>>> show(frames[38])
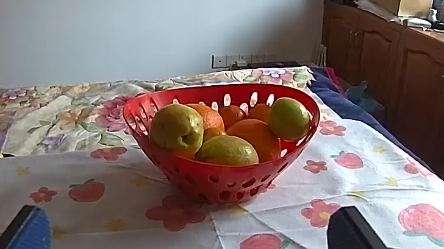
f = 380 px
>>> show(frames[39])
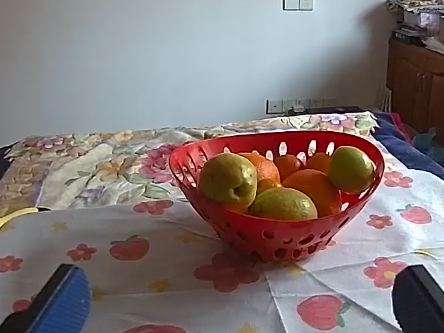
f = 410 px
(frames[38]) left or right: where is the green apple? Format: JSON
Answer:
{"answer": "right"}
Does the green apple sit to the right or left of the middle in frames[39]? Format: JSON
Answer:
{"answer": "right"}
